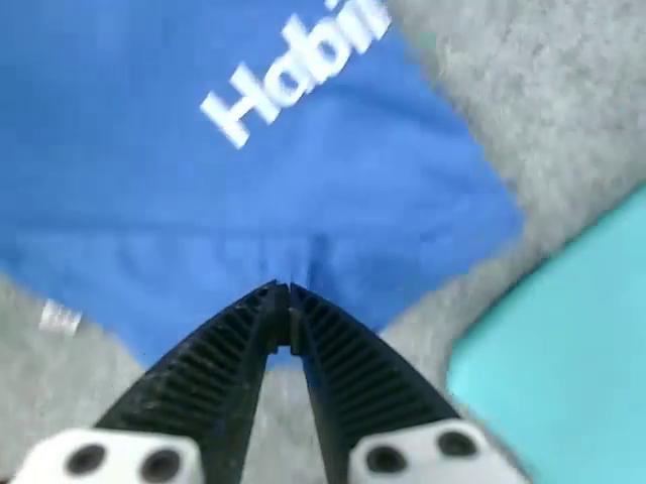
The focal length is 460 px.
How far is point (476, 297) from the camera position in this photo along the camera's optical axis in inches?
7.69

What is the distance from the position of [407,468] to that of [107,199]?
0.470ft

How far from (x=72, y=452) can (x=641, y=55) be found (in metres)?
0.200

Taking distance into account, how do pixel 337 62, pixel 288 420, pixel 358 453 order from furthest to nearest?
pixel 288 420 → pixel 337 62 → pixel 358 453

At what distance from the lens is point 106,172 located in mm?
166

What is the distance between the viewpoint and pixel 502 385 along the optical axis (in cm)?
19.3

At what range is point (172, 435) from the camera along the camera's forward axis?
0.079 m

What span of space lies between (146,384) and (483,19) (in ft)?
0.492

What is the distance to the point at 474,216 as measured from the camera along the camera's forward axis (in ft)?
0.531

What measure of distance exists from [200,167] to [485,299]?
128mm

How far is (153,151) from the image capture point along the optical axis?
6.40 inches

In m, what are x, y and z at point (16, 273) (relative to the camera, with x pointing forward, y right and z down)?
(0.180, -0.118, 0.015)

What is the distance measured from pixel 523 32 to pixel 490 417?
5.98 inches

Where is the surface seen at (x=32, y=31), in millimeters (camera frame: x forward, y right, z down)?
(149, -93, -67)

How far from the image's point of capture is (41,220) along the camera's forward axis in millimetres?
173

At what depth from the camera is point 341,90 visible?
0.153 meters

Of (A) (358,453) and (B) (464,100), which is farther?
(B) (464,100)

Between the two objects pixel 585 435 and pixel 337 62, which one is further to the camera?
pixel 585 435

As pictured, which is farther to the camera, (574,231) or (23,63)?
(574,231)

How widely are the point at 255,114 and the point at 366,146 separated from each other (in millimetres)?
40

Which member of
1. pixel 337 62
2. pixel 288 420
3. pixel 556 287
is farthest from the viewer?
pixel 288 420

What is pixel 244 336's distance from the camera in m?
0.112

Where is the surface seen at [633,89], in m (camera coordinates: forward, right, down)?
(0.163, 0.113, -0.053)
